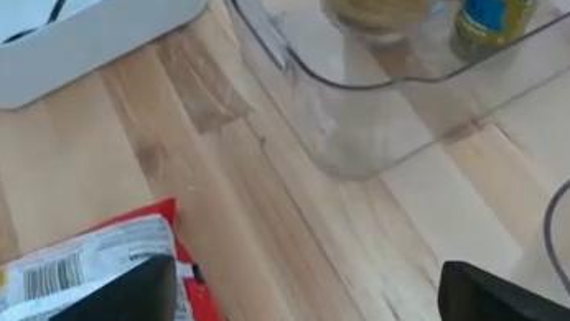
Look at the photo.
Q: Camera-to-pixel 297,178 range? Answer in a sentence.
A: The z-distance from the camera to pixel 297,178 is 335 mm.
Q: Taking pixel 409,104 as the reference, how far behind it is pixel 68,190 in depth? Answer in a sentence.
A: The range offset of pixel 68,190 beyond pixel 409,104 is 74 mm.
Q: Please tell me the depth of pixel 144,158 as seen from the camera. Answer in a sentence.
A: Pixel 144,158 is at a depth of 349 mm.
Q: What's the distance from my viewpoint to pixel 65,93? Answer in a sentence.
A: Measured from the camera, pixel 65,93 is 381 mm away.
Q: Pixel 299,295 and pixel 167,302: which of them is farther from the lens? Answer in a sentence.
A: Comparing how far pixel 299,295 and pixel 167,302 are from the camera, the farther is pixel 299,295.
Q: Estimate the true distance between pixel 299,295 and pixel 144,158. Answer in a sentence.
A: The direct distance between pixel 299,295 and pixel 144,158 works out to 137 mm.
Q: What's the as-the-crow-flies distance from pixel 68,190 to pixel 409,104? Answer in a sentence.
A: Pixel 68,190 and pixel 409,104 sit about 219 mm from each other.
